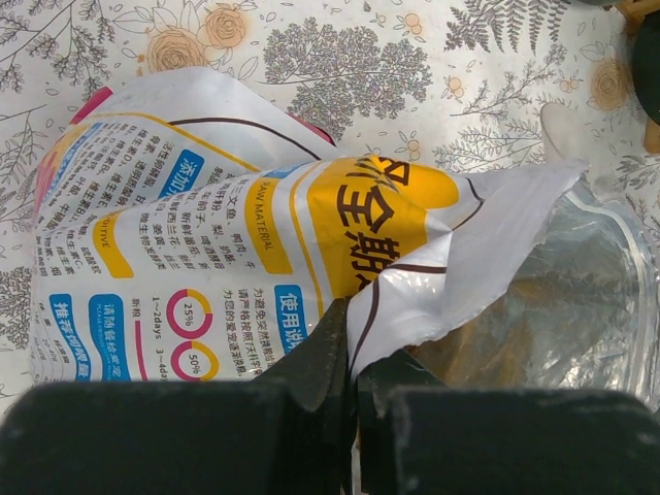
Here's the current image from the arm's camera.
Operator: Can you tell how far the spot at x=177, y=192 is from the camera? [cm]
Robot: 16.3 centimeters
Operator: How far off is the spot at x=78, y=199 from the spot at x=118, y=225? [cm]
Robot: 3.3 centimeters
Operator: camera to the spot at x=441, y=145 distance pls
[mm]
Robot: 366 millimeters
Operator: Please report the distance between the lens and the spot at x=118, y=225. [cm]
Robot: 16.2 centimeters
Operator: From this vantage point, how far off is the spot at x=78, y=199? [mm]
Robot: 181 millimeters
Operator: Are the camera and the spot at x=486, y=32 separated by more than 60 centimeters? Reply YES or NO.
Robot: NO
